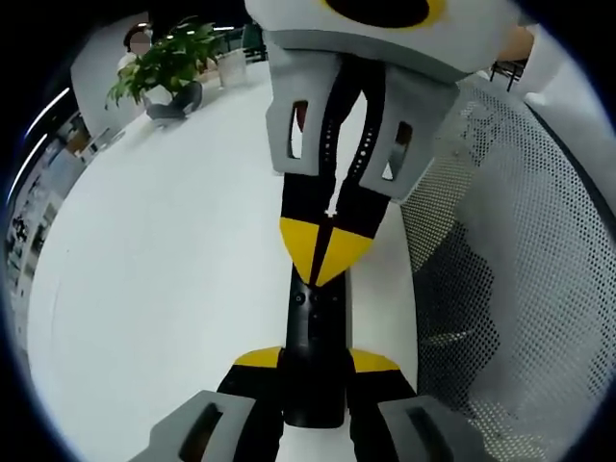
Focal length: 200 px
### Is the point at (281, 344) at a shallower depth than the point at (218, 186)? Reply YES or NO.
YES

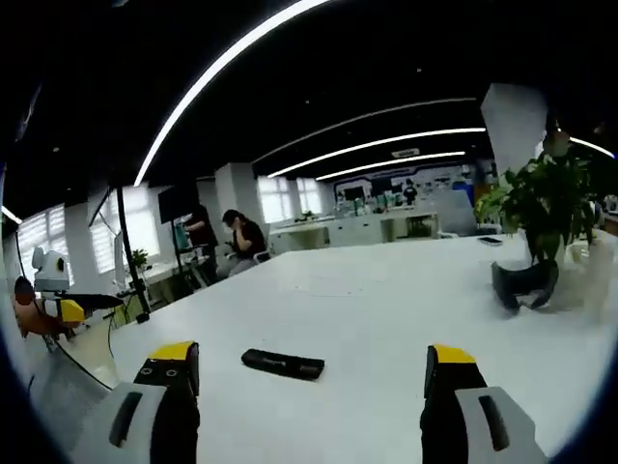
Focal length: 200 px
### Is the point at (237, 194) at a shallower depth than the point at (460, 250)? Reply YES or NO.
NO

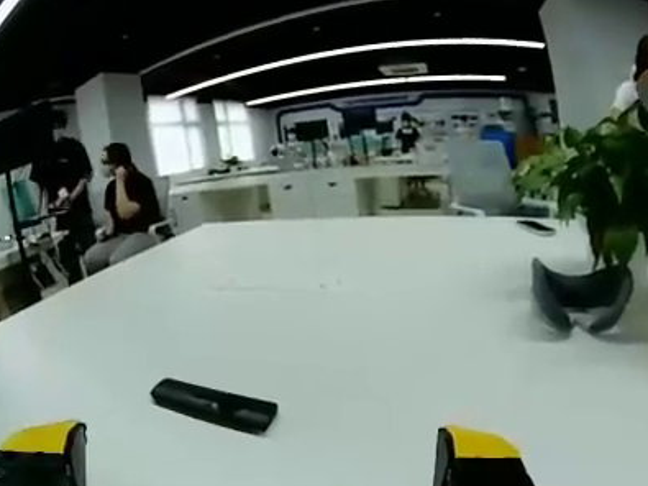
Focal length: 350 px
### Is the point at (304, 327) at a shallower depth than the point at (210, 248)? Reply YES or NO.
YES

